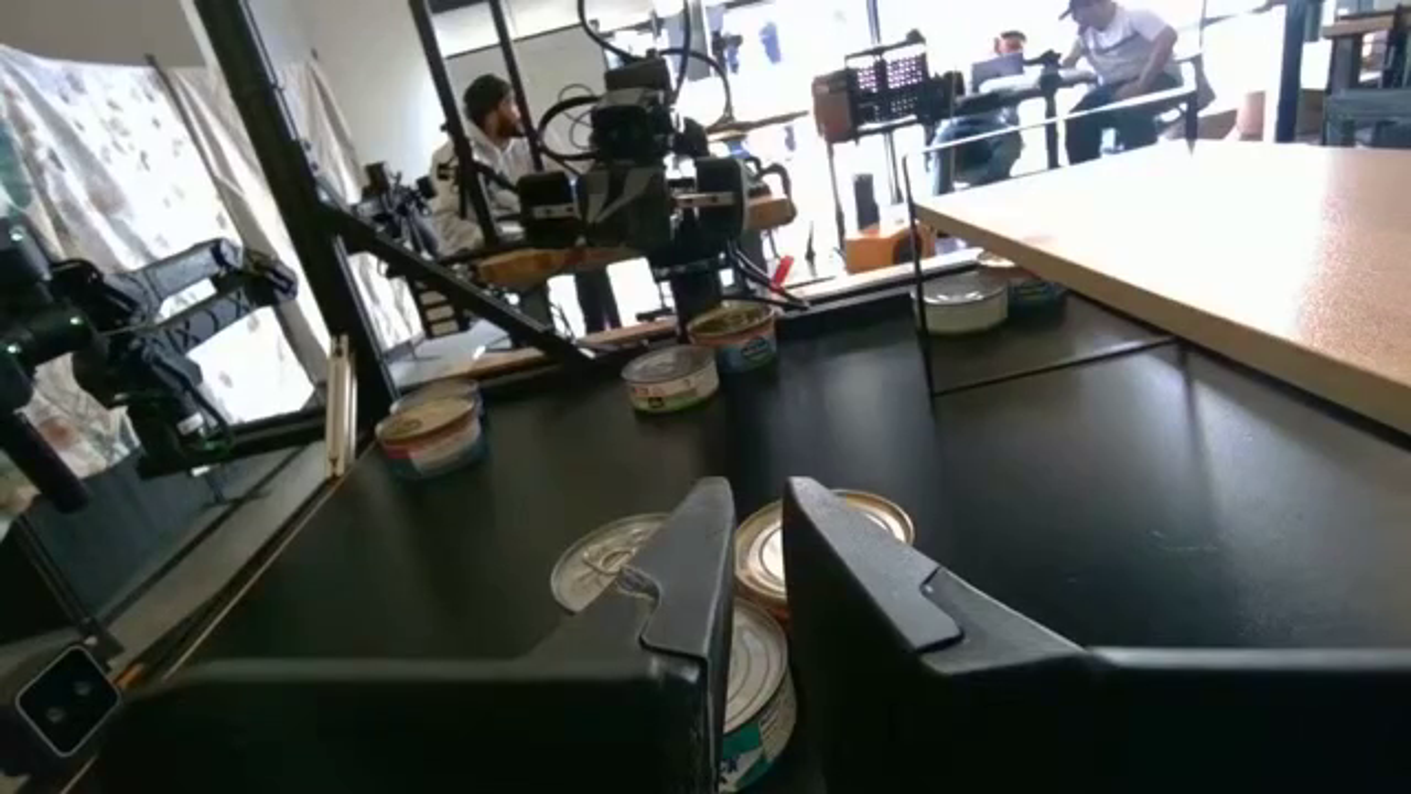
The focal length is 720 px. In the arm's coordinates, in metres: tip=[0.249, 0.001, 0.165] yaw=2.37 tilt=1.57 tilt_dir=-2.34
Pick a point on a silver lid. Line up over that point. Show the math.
Silver lid: at (596, 559)
Where the gripper would land: below the picture
Offset right in the picture ≈ -0.104 m
Offset up in the picture ≈ 0.242 m
Picture right, in the arm's axes = (cos(yaw), sin(yaw)) = (cos(2.37), sin(2.37)) = (-0.717, 0.697)
Picture up, in the arm's axes = (-sin(yaw), cos(yaw)) = (-0.697, -0.717)
Move = offset right × picture right + offset up × picture up = -0.104 × (-0.717, 0.697) + 0.242 × (-0.697, -0.717) = (-0.094, -0.246) m
Goal = tip + move = (0.249, 0.001) + (-0.094, -0.246) = (0.155, -0.245) m
Length of the move = √((-0.094)² + (-0.246)²) = 0.263 m
Already lined up (within 0.02 m)? 0.263 ≥ 0.02, so no
